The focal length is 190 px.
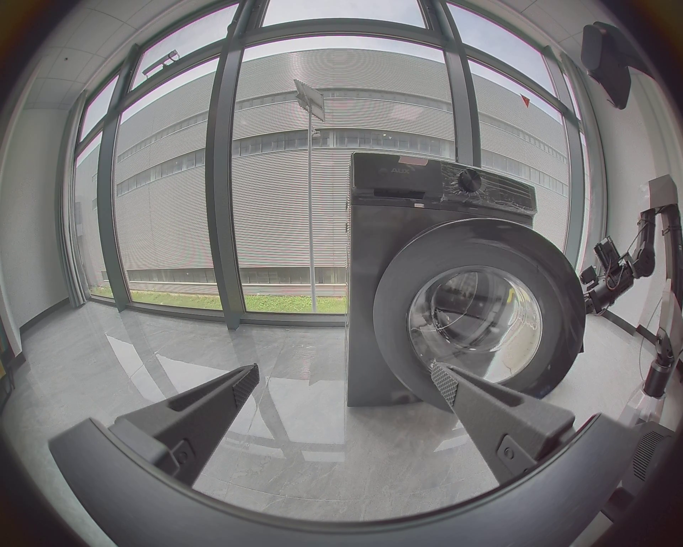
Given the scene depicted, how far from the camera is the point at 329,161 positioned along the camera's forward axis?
0.946 metres

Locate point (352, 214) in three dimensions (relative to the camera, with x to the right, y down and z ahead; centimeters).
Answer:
(2.5, -13.2, 40.2)

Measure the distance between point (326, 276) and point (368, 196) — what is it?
799mm

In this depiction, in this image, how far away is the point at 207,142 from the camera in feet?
2.463

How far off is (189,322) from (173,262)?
0.474 m

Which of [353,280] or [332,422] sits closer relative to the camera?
[353,280]

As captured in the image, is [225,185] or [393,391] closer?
[393,391]

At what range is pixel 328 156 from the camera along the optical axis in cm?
93.6

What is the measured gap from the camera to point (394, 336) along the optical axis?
0.465 meters

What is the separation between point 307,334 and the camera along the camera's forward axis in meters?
1.094

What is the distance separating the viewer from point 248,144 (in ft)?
2.968

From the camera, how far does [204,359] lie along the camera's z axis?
2.635 feet

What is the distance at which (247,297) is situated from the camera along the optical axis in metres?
1.200

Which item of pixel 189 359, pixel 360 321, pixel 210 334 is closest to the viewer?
pixel 360 321

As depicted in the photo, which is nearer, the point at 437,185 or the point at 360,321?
the point at 437,185

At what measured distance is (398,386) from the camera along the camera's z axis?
566mm

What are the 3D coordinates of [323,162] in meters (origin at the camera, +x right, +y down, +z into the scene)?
(-0.097, -0.623, 0.948)

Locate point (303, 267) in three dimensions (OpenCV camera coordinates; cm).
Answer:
(-23.1, -3.6, 113.7)

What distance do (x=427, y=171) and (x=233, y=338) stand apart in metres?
1.250

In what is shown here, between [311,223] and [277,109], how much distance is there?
73.9 cm

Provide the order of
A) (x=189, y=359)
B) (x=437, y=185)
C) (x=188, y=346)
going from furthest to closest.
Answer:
(x=188, y=346)
(x=189, y=359)
(x=437, y=185)

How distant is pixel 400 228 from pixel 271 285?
3.243 ft

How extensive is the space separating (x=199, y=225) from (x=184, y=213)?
16.5 cm
